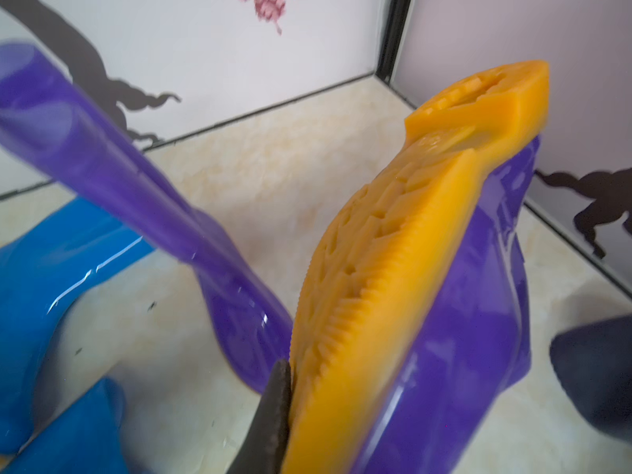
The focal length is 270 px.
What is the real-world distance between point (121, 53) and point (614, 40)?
2.343 ft

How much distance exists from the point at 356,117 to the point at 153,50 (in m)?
0.40

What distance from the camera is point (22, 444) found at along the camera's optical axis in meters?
0.24

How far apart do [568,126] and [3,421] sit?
0.77 m

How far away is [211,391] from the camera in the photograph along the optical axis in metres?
0.30

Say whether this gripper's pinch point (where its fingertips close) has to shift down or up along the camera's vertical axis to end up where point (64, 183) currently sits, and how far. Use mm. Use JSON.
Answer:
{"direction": "up", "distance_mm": 73}

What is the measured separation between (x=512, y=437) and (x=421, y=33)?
677 millimetres

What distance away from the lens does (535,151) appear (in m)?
0.09

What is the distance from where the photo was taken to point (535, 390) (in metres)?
0.32

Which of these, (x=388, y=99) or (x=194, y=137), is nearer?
(x=194, y=137)

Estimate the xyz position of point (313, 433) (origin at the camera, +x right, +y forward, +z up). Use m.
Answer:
(-0.001, 0.053, -0.035)

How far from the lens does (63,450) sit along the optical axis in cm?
24.3

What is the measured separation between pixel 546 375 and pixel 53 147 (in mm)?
482

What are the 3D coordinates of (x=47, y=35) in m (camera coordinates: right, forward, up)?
(-0.401, 0.362, 0.281)

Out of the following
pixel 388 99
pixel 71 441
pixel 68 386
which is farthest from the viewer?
pixel 388 99

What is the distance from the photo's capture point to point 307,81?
63.1 cm

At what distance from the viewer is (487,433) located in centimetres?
29.8

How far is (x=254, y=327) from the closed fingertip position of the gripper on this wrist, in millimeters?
204

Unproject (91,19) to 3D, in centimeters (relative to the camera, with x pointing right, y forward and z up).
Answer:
(-34.3, 37.5, 31.1)

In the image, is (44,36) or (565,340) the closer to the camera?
(565,340)

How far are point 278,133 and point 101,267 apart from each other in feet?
1.21

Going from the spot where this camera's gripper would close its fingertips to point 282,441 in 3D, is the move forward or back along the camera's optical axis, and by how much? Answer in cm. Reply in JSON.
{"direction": "back", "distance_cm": 4.0}

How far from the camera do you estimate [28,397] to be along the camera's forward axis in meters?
0.26

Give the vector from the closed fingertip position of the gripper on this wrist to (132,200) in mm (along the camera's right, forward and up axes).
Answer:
(-109, 61, 68)

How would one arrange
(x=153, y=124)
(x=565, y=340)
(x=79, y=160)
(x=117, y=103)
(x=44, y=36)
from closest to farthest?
(x=79, y=160), (x=565, y=340), (x=44, y=36), (x=117, y=103), (x=153, y=124)

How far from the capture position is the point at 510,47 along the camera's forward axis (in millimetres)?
449
